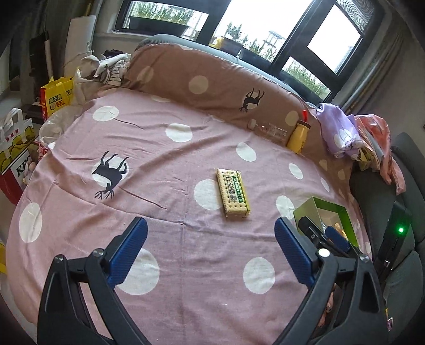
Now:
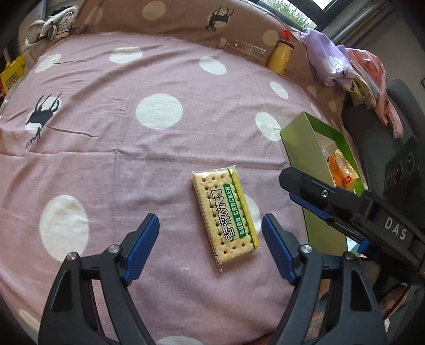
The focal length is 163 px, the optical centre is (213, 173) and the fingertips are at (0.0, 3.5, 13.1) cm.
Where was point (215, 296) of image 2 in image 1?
[241, 323]
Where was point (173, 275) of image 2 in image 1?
[216, 308]
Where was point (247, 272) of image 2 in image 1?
[263, 309]
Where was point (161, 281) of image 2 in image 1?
[208, 312]
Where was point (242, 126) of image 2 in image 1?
[266, 209]
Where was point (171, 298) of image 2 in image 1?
[213, 323]
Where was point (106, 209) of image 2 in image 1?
[174, 263]
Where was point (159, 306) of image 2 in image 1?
[204, 329]
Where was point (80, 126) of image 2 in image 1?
[150, 196]
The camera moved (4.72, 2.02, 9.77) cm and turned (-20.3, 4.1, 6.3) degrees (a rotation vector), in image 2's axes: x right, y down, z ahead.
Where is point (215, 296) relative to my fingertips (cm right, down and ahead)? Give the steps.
Same point in image 1: (241, 323)
Lens distortion: too large to triangulate
Estimated depth ≈ 13.9 cm
Right of the camera ≈ 0.2 cm
Down from the camera ≈ 13.2 cm
From the fingertips = (right, down, depth) − fingertips = (0.2, 13.2, 13.9) − (0.0, 3.5, 13.1) = (0.2, 9.7, 0.8) cm
Would the fingertips close on that exact spot? no
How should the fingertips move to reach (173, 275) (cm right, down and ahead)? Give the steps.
Same point in image 1: (216, 308)
Lens distortion: too large to triangulate
Estimated depth ≈ 13.5 cm
Right of the camera ≈ -3.9 cm
Down from the camera ≈ 10.1 cm
From the fingertips = (right, down, depth) − fingertips = (-3.9, 10.1, 13.5) − (0.0, 3.5, 13.1) = (-3.9, 6.6, 0.4) cm
Would the fingertips close on that exact spot? no
